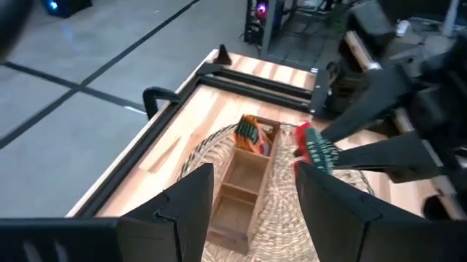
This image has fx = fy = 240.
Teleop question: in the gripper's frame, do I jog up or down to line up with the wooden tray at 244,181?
Move down.
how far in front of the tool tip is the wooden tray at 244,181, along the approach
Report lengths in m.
The wooden tray at 244,181: 0.293 m.
